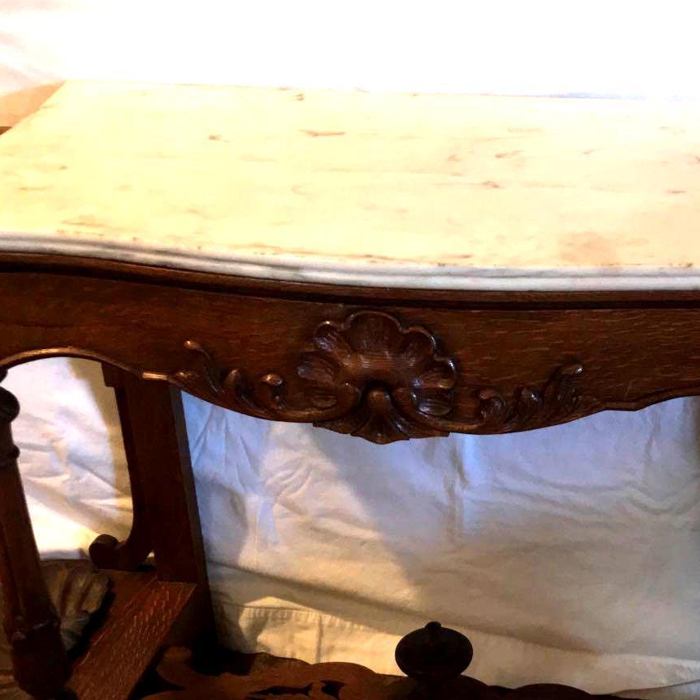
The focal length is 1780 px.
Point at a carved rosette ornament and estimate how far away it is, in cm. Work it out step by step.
Location: (381, 387)
Opposite edges: (171, 374), (595, 403)
Size in pixels = √((595 - 171)² + (403 - 374)²) = 425 px
Physical size ≈ 36.4 cm
Distance from the camera = focal length · physical size / size in pixels = 1780 · 36.4 / 425 = 152.5 cm
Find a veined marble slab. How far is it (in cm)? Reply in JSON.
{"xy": [444, 195], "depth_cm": 156.1}
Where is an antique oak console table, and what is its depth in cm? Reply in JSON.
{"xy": [470, 340], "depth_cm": 150.3}
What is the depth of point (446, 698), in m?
1.966
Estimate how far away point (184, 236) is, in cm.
148.7
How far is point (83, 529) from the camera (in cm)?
226.9
